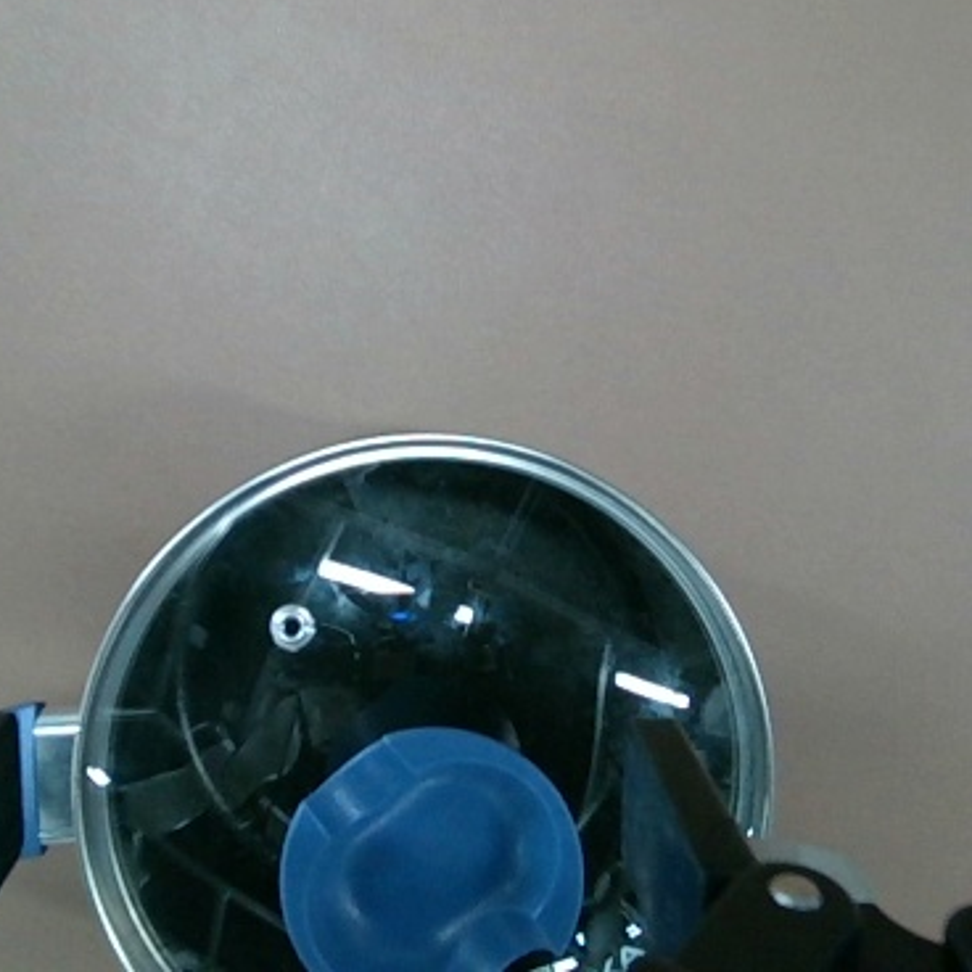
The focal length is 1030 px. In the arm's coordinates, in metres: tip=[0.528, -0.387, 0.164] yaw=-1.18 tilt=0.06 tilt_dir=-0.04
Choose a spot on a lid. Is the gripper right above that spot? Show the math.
Lid: pixel (410, 582)
Spot straight below the gripper: (342, 582)
Offset right in the image ~ 0.018 m
Offset up in the image ~ -0.001 m
Image right, in the arm's axes = (cos(yaw), sin(yaw)) = (cos(-1.18), sin(-1.18)) = (0.381, -0.925)
Image up, in the arm's axes = (-sin(yaw), cos(yaw)) = (0.925, 0.381)
Move = offset right * image right + offset up * image up = 0.018 * (0.381, -0.925) + (-0.001) * (0.925, 0.381) = (0.006, -0.017) m
Goal = tip + move = (0.528, -0.387) + (0.006, -0.017) = (0.534, -0.404) m
Distance to move = sqrt(0.006**2 + (-0.017)**2) = 0.018 m
Lined up (within 0.02 m)? 0.018 < 0.02, so yes
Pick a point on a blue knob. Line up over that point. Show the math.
Blue knob: pixel (431, 859)
Spot straight below the gripper: (342, 582)
Offset right in the image ~ 0.019 m
Offset up in the image ~ -0.046 m
Image right, in the arm's axes = (cos(yaw), sin(yaw)) = (cos(-1.18), sin(-1.18)) = (0.381, -0.925)
Image up, in the arm's axes = (-sin(yaw), cos(yaw)) = (0.925, 0.381)
Move = offset right * image right + offset up * image up = 0.019 * (0.381, -0.925) + (-0.046) * (0.925, 0.381) = (-0.035, -0.035) m
Goal = tip + move = (0.528, -0.387) + (-0.035, -0.035) = (0.493, -0.422) m
Distance to move = sqrt((-0.035)**2 + (-0.035)**2) = 0.049 m
Lined up before moving (within 0.02 m)? 0.049 >= 0.02, so no
